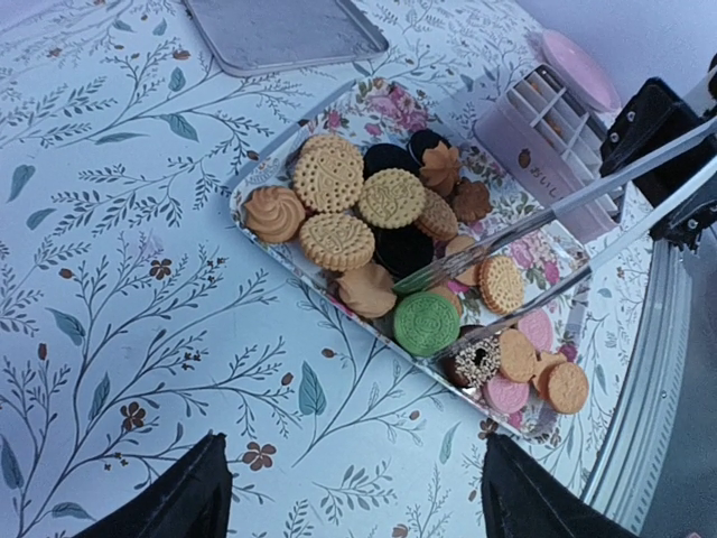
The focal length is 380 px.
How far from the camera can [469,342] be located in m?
0.24

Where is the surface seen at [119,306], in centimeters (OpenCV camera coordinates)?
(-14.0, 2.5, 19.7)

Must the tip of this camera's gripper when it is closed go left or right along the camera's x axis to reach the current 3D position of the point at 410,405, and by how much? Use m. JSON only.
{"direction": "right", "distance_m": 0.036}

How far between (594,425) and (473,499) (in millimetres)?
156

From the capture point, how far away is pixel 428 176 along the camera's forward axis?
0.30 m

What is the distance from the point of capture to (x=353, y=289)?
233 mm

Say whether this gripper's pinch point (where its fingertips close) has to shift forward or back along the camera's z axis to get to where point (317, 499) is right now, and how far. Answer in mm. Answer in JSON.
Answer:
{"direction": "forward", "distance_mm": 102}

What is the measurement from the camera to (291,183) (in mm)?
269

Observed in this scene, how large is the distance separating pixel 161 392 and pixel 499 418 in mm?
225

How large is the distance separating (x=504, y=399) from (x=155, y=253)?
25.7cm

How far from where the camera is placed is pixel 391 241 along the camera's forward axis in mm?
261

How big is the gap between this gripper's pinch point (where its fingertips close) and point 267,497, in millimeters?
134

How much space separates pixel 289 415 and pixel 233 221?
0.398ft

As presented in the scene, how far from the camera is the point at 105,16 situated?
0.27m

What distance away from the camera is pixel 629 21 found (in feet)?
1.75

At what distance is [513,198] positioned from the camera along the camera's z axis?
0.35 meters

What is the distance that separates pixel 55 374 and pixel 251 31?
1.096 feet

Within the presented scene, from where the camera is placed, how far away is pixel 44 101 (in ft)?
0.72

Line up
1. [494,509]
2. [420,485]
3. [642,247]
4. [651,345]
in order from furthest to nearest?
[642,247]
[651,345]
[420,485]
[494,509]

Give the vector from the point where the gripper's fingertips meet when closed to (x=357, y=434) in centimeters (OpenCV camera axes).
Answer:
(0.2, 5.3, 12.6)

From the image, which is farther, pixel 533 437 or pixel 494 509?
pixel 533 437

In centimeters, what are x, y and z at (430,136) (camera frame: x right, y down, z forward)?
(6.7, -11.2, 31.9)

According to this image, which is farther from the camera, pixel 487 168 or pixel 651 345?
pixel 651 345

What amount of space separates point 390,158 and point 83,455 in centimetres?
29.2

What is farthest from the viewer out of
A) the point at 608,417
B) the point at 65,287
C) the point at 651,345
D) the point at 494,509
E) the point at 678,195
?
the point at 651,345

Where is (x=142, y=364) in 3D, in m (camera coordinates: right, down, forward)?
(-0.121, 0.058, 0.191)

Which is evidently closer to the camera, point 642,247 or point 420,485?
point 420,485
